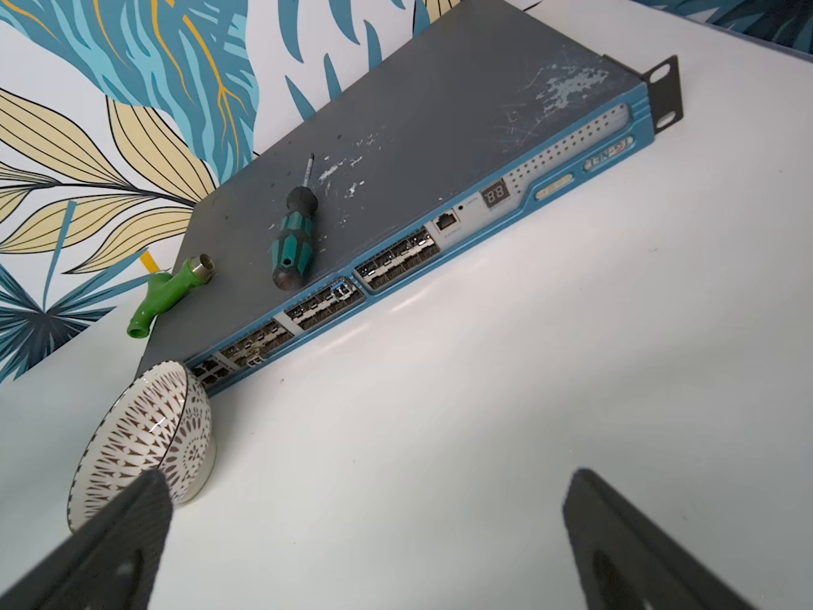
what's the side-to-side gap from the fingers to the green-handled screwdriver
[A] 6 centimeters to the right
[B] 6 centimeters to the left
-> B
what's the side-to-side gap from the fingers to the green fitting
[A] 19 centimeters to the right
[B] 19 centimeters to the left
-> B
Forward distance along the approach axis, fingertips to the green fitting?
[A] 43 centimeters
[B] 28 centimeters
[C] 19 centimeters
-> B
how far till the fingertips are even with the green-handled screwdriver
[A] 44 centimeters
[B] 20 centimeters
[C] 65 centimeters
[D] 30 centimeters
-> B
